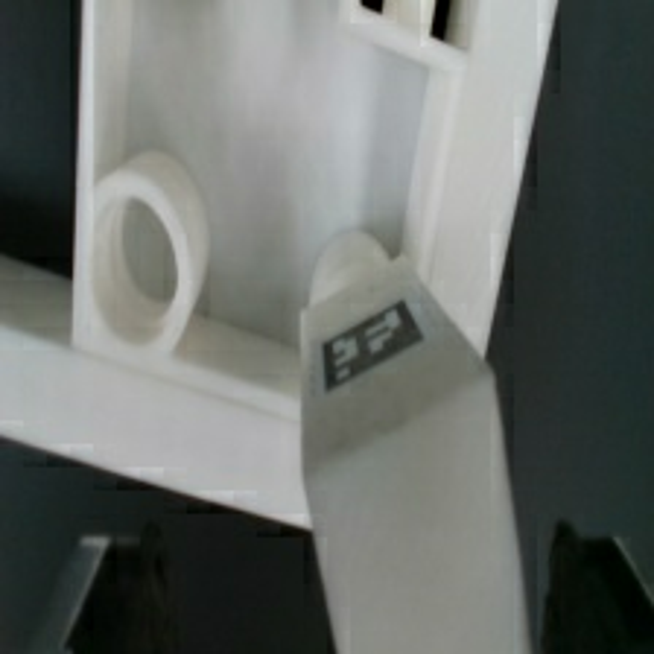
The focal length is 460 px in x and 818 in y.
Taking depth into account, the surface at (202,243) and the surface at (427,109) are 7.8 cm apart.
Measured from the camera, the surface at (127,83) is 14.9 cm away.
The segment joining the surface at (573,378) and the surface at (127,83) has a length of 17.1 cm.
